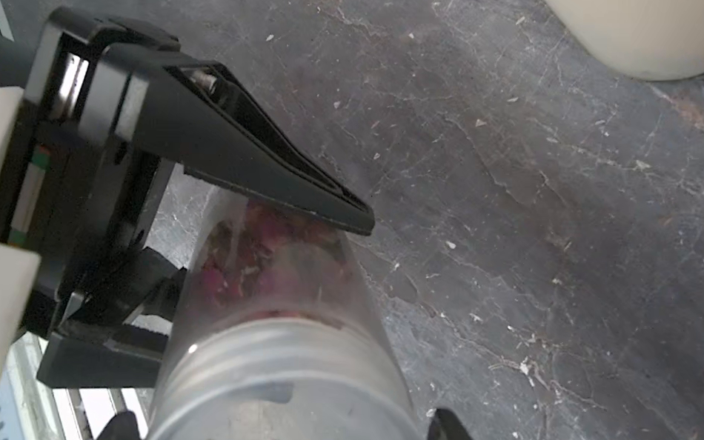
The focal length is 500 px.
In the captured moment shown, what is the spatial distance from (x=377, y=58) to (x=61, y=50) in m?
0.26

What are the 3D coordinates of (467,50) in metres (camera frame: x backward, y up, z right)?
(-0.340, 0.108, 0.075)

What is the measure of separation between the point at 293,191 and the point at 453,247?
189mm

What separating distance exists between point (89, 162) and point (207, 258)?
0.04 meters

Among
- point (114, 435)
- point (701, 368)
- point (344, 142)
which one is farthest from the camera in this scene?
point (344, 142)

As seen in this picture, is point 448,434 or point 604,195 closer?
point 448,434

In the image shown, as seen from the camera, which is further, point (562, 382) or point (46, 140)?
point (562, 382)

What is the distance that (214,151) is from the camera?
5.13 inches

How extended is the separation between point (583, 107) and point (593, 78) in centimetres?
1.9

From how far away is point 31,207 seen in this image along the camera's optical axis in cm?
12.4

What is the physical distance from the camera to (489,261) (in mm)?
309

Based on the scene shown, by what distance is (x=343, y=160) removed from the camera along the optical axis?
33.9 centimetres

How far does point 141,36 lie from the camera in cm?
14.0

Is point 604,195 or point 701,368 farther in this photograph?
point 604,195

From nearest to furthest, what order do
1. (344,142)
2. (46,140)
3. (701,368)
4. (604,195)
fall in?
(46,140) → (701,368) → (604,195) → (344,142)

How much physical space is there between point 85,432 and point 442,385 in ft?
0.78

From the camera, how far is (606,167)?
30.9 cm

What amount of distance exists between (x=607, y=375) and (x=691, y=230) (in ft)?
0.28

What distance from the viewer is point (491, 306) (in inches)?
11.97

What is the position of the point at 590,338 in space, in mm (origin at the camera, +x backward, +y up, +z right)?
(-292, -57, 124)

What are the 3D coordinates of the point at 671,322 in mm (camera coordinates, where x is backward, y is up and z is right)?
(-288, -47, 162)

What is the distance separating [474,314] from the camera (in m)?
0.30

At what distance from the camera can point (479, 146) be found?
1.066ft
